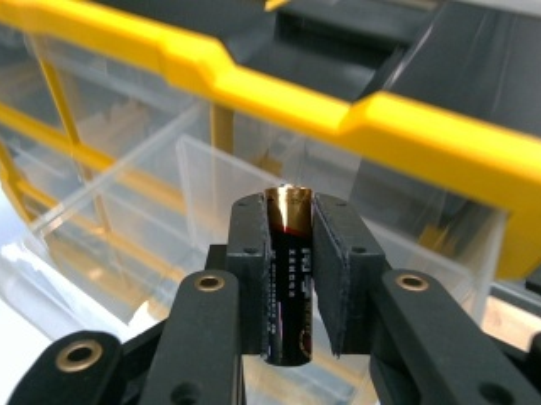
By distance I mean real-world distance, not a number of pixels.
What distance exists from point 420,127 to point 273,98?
0.174ft

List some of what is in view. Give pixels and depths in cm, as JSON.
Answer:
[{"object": "battery", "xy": [289, 287], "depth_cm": 9.9}]

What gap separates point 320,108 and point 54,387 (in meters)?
0.113

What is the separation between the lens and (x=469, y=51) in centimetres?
16.1

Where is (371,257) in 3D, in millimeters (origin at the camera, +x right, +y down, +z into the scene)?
(21, 11, 76)

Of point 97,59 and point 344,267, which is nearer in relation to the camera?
point 344,267

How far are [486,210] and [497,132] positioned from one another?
0.029 metres

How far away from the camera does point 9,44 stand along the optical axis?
201 mm

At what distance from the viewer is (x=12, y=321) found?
376mm

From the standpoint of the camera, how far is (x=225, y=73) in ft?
0.480

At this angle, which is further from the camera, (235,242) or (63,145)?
(63,145)

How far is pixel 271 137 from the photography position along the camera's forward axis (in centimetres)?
17.0

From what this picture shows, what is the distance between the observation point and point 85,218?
0.121 m

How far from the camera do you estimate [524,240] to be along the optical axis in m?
0.118

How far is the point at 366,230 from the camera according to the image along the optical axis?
8.6cm

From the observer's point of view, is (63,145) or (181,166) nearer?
(181,166)

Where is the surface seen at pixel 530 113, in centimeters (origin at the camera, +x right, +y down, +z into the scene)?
(8.7, -3.0, 12.6)

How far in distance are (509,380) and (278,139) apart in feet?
0.438
